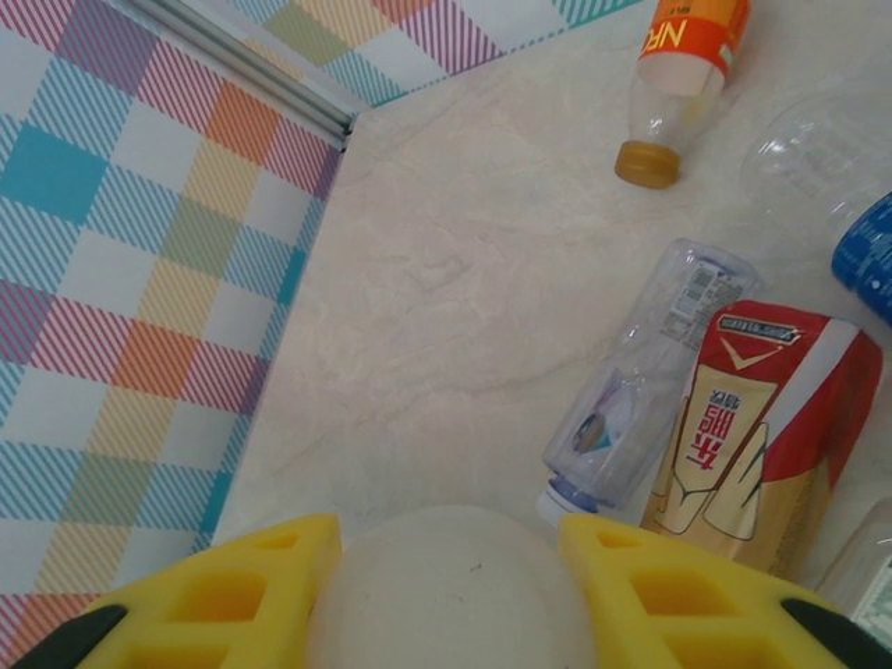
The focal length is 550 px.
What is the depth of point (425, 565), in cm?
7.8
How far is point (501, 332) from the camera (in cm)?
45.3
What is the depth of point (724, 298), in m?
0.283
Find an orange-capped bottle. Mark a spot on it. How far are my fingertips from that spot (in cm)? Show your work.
Where the fingertips would meet: at (448, 542), depth ~ 9.3 cm
Orange-capped bottle: at (691, 42), depth ~ 33.8 cm
Ahead = object depth - fingertip depth = 33.8 - 9.3 = 24.5 cm
Right of the fingertips ~ 15.6 cm
Down from the fingertips ~ -21.8 cm
Straight-line distance = sqrt(ahead**2 + right**2 + down**2) = sqrt(24.5**2 + 15.6**2 + (-21.8)**2) = 36.3 cm
